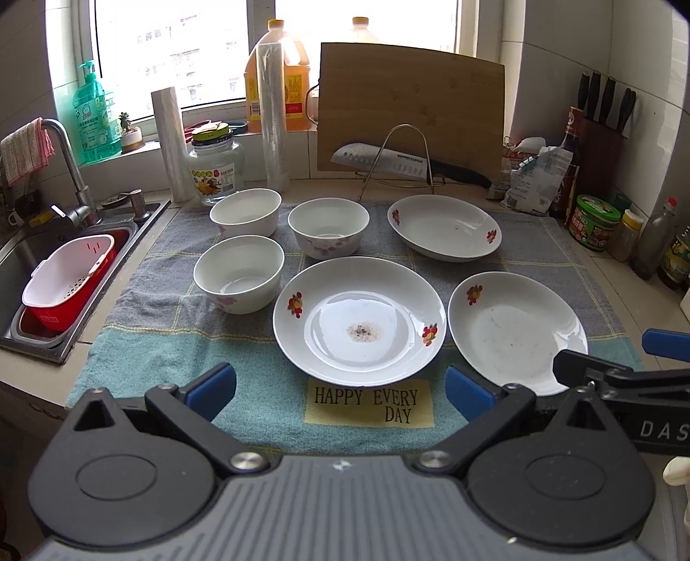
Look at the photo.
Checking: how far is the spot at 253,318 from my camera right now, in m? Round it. 0.35 m
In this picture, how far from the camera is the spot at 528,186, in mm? 536 mm
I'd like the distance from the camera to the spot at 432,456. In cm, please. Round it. 6 cm
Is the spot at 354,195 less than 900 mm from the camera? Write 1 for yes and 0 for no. 1
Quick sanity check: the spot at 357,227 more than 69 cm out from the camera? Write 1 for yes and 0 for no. 0
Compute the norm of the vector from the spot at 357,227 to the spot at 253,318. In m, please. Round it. 0.19 m
